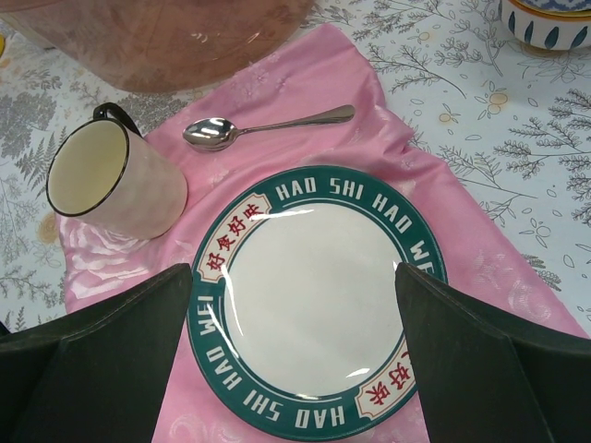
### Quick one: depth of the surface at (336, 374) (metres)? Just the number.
0.255

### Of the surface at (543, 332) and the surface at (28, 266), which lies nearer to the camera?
surface at (543, 332)

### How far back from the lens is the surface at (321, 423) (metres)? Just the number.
0.239

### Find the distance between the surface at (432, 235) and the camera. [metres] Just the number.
0.247

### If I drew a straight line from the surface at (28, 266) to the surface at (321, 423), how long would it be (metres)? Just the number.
0.372

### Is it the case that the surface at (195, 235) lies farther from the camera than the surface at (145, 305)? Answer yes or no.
yes

